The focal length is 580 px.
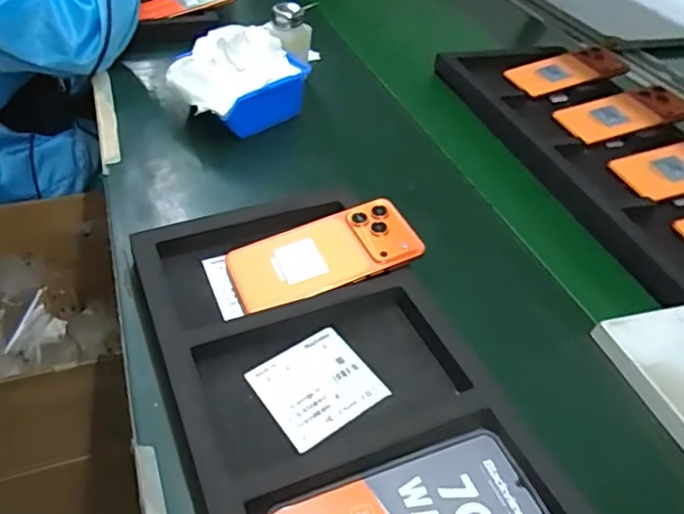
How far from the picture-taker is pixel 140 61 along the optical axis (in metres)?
0.795

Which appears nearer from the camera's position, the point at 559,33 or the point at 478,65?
the point at 478,65

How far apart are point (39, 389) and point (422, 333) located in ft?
1.635

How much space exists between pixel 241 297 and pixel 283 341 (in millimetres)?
53

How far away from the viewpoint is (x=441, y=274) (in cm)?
55.2

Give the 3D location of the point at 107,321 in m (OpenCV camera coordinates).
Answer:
(-0.483, 0.131, 1.167)

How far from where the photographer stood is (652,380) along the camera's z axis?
480mm

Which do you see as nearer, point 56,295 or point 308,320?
point 308,320

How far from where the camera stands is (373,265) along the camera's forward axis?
1.658 ft

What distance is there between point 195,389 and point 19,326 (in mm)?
744

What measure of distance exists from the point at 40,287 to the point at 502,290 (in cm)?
83.2

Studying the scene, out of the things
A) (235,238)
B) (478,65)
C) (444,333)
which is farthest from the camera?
(478,65)

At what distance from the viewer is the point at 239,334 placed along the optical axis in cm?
45.2

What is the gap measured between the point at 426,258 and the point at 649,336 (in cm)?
18.6

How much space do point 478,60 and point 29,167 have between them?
2.372 ft

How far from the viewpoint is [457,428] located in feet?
1.384

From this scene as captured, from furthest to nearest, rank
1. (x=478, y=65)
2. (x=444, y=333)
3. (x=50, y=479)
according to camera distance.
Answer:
(x=478, y=65)
(x=50, y=479)
(x=444, y=333)

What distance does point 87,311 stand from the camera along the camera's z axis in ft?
3.608

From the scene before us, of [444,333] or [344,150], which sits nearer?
[444,333]

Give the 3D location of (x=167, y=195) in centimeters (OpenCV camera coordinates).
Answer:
(-18.2, -6.3, 58.2)

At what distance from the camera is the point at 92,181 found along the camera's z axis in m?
0.949

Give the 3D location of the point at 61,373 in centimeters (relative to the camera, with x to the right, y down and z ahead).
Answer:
(-34.6, 14.4, 70.0)

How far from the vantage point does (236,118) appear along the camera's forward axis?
637 mm
